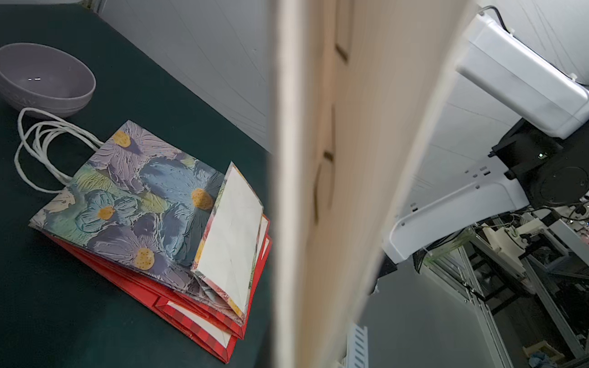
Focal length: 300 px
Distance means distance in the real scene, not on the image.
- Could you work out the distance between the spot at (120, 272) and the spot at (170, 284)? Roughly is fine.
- 6 centimeters
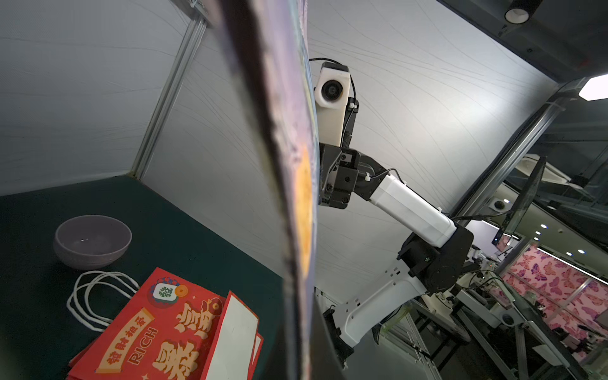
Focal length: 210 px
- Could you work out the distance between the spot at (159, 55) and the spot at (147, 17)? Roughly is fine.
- 10 centimeters
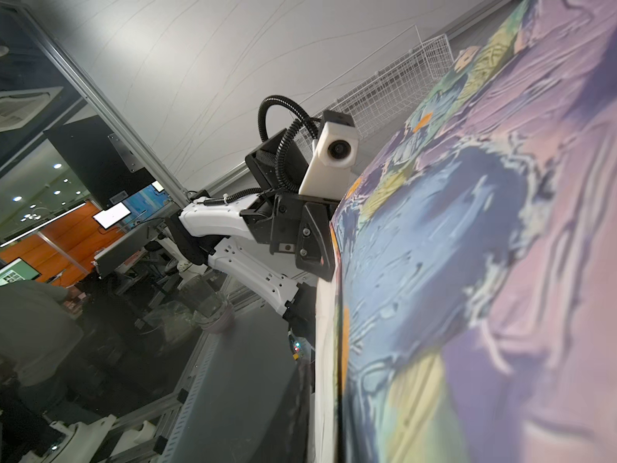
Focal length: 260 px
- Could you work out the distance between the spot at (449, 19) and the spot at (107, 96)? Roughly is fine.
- 86 centimeters
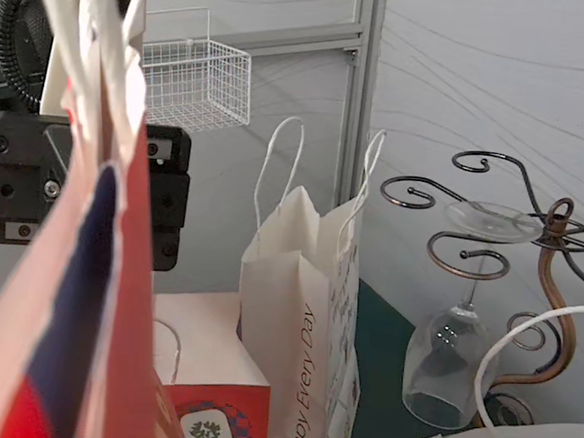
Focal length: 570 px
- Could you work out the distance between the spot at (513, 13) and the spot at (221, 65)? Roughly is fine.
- 35 centimeters
